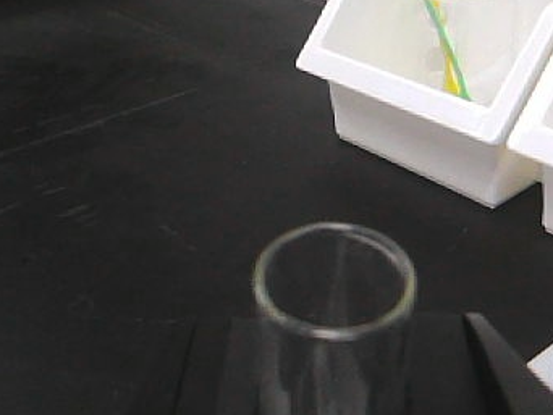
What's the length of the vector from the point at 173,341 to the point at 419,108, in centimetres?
35 centimetres.

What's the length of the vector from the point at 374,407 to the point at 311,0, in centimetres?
77 centimetres.

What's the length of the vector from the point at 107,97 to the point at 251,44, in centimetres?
15 centimetres.

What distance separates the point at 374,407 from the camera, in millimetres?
92 millimetres.

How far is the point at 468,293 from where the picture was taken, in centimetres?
40 centimetres.

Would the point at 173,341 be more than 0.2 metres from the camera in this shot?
No.

